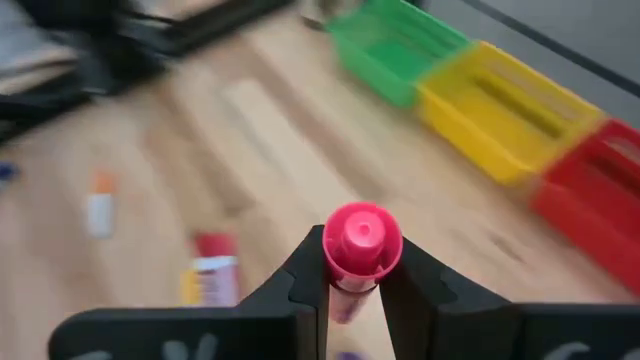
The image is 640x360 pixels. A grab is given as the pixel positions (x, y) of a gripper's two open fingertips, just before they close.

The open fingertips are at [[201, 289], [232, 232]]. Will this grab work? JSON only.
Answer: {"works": false, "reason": "finger_hits_object"}

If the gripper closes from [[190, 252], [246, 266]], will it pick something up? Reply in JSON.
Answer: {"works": true}

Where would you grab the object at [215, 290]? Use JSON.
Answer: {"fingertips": [[213, 315], [216, 228]]}

